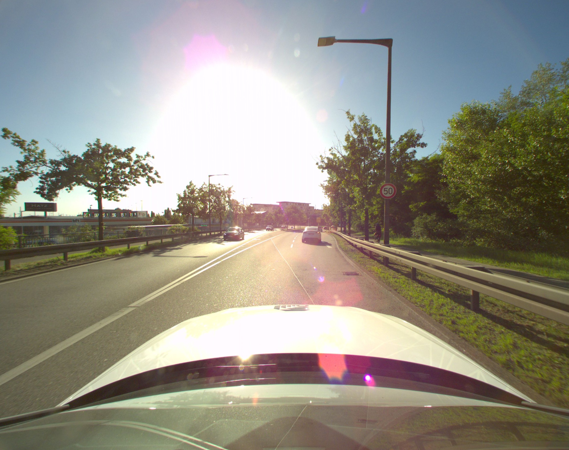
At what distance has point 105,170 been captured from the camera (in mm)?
11262

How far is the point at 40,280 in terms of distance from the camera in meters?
6.28

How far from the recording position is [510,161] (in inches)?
320

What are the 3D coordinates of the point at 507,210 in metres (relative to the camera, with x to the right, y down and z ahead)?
(11.38, -0.70, 11.06)

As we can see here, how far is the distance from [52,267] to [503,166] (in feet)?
59.0

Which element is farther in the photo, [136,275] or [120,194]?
[120,194]

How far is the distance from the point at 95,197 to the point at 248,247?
9.53m

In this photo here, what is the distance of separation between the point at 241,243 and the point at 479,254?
16.6 metres

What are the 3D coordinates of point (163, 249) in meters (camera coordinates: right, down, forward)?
(-8.27, 1.69, 14.14)

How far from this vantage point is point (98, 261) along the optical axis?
30.9 feet

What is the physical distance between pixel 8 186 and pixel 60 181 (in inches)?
66.6

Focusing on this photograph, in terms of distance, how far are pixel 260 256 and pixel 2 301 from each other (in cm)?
807

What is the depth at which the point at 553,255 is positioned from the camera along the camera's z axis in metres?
7.47

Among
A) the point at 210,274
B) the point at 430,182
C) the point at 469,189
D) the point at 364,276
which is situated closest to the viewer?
the point at 364,276

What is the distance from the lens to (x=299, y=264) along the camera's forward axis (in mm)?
8762

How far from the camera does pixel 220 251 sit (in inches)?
531

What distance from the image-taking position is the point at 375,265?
770cm

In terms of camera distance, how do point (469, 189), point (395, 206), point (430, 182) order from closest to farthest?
point (469, 189), point (430, 182), point (395, 206)

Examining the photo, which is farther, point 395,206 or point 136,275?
point 395,206

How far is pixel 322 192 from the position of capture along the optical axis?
81.1 feet

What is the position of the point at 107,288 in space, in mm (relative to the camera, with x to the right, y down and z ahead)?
(-4549, 1607, 5339)

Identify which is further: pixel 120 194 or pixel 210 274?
pixel 120 194

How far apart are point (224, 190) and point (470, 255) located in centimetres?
3473
